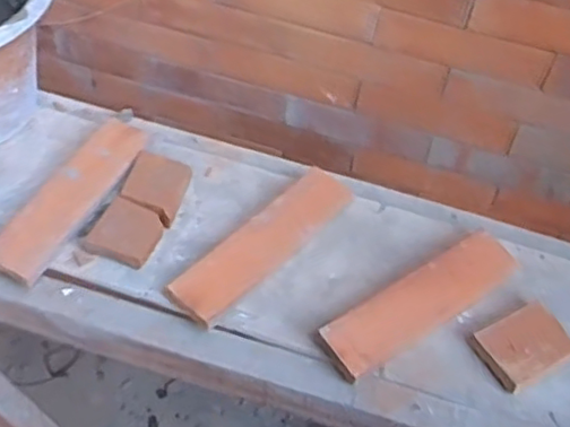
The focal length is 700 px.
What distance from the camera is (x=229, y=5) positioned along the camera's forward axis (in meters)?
1.000

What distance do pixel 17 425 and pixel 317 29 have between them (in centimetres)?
63.6

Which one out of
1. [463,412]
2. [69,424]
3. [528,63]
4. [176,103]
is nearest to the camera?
[463,412]

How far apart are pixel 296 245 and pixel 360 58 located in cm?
37.8

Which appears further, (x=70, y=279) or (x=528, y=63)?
(x=528, y=63)

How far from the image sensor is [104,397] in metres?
1.587

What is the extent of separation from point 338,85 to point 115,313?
52.3 cm

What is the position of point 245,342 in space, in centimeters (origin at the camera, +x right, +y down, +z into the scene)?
(-3.7, 12.3, 66.7)

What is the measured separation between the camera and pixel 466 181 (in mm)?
1082

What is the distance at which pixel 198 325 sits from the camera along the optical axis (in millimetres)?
669

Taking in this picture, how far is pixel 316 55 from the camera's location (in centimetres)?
101.2

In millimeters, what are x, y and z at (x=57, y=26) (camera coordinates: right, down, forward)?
(-365, -300, 1106)

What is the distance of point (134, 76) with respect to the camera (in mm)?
1152

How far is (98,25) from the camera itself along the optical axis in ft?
3.565

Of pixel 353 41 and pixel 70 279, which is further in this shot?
pixel 353 41

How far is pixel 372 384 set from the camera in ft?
2.122

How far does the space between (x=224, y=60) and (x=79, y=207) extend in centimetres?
43.5

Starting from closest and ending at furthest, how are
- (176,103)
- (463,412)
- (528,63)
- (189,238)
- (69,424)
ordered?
(463,412) < (189,238) < (528,63) < (176,103) < (69,424)

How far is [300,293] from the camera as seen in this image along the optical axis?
27.74 inches

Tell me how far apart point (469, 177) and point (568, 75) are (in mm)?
224

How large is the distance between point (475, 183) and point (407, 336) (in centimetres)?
46.8

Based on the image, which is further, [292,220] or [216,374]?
[292,220]

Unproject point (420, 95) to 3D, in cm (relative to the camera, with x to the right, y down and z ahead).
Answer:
(19.5, -17.0, 100.6)
